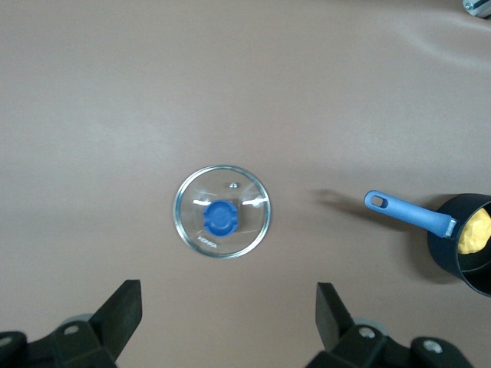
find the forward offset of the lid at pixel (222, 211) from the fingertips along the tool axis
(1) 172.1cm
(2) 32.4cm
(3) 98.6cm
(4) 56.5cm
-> (2)
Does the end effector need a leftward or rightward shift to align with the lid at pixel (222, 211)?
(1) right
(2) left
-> (2)
